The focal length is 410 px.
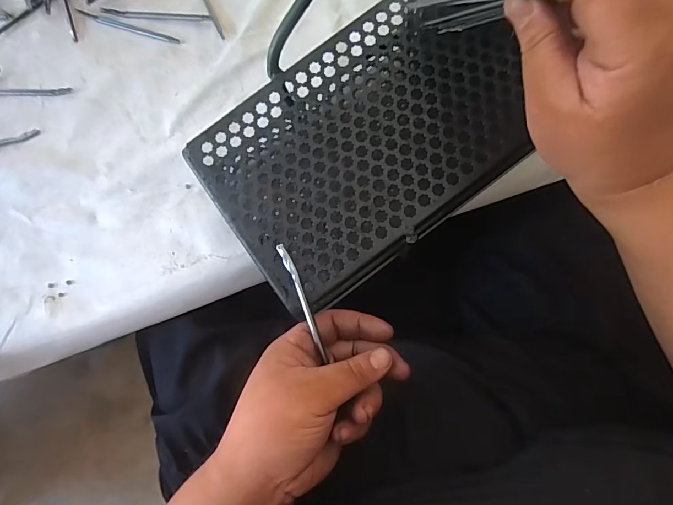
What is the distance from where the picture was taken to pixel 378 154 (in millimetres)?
283

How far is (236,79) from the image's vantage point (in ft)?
1.352

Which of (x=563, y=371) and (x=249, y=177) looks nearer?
(x=249, y=177)

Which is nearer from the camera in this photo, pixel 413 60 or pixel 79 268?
pixel 413 60

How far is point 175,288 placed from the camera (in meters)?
0.390

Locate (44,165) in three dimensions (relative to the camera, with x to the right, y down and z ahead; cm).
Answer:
(-29.9, -8.7, 42.3)

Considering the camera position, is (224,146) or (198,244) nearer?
(224,146)

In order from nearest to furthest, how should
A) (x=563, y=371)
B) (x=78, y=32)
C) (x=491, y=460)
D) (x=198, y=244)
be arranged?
1. (x=491, y=460)
2. (x=563, y=371)
3. (x=198, y=244)
4. (x=78, y=32)

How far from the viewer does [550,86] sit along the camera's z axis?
201 mm

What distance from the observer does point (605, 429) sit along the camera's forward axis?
224mm

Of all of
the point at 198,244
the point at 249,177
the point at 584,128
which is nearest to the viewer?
the point at 584,128

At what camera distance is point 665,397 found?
0.288 meters

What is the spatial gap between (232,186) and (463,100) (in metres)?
0.169

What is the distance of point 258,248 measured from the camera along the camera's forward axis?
277mm

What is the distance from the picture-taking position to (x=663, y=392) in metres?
0.295

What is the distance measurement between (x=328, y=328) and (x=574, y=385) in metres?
0.191

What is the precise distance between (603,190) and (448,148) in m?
0.096

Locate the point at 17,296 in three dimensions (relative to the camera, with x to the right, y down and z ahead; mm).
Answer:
(-323, 45, 410)

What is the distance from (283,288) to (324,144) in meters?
0.104

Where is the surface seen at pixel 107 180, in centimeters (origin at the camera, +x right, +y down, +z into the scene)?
(-23.0, -7.1, 41.3)

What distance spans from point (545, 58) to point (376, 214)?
0.124 meters

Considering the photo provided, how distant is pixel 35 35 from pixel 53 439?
864 millimetres

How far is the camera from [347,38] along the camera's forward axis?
0.987ft
